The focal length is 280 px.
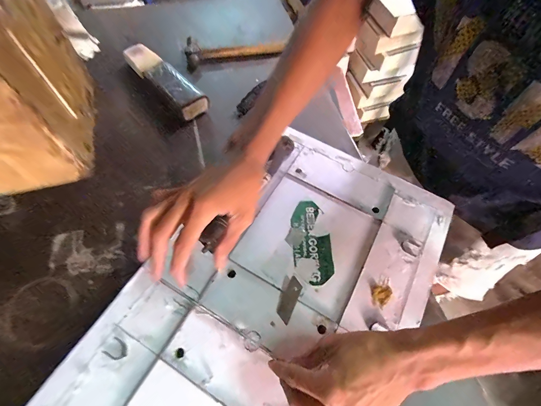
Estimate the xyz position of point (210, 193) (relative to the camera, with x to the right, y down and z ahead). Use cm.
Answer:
(-5.8, -0.9, 27.0)

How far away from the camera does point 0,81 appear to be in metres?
0.151

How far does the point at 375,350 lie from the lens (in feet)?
0.842

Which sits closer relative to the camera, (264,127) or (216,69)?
(264,127)

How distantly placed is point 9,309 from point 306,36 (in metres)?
0.479

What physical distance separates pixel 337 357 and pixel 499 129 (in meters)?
0.251

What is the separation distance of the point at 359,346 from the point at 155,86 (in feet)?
1.664

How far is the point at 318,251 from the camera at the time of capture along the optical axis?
380 mm

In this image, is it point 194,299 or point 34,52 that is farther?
point 194,299

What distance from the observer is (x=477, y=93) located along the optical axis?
24.2cm

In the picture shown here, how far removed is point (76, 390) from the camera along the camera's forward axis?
29.5 cm

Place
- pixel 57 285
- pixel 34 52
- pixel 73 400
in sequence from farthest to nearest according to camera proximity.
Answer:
pixel 57 285
pixel 73 400
pixel 34 52

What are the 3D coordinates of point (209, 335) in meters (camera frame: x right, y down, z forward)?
(-0.071, 0.155, 0.327)

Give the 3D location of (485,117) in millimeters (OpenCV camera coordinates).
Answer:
(195, -77, 251)

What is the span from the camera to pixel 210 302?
34.4cm

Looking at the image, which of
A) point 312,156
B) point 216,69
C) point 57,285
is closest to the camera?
point 57,285

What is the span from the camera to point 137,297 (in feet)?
1.123

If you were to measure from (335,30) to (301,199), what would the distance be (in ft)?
0.726

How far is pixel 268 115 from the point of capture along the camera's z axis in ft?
1.038

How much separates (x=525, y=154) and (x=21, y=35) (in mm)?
386

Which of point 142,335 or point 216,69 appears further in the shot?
point 216,69

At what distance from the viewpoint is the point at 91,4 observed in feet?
4.200

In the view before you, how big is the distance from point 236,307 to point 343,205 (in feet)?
0.685
